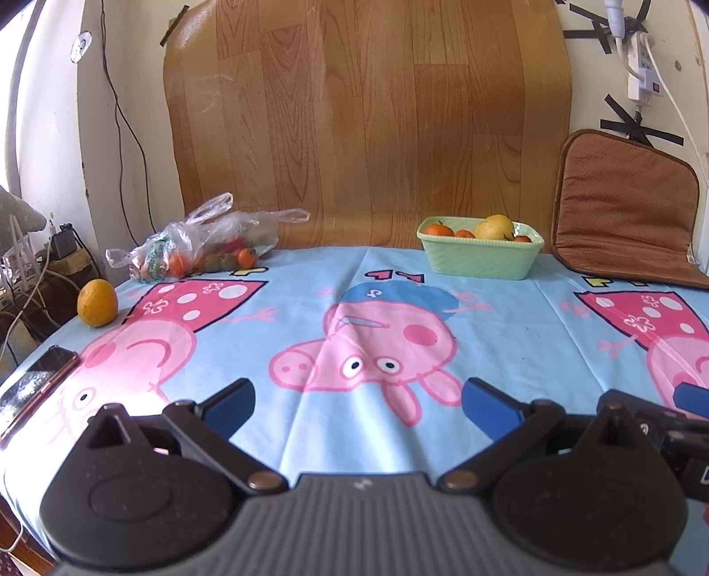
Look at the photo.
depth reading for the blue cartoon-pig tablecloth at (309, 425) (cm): 20.7
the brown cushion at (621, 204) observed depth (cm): 44.7
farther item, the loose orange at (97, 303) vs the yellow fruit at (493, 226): yellow fruit
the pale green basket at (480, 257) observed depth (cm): 39.2
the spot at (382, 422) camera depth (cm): 20.2
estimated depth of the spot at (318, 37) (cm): 42.2
